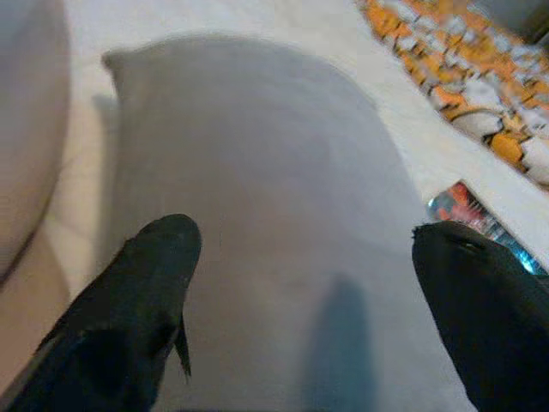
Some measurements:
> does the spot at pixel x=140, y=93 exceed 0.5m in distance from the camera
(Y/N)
N
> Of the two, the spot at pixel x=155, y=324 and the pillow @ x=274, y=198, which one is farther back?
The pillow @ x=274, y=198
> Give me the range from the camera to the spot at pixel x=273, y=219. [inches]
Around 6.3in
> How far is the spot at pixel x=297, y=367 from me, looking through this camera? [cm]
Around 11.8cm
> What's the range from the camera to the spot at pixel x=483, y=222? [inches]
Around 18.1in
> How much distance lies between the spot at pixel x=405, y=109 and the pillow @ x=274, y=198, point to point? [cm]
Around 51.0cm
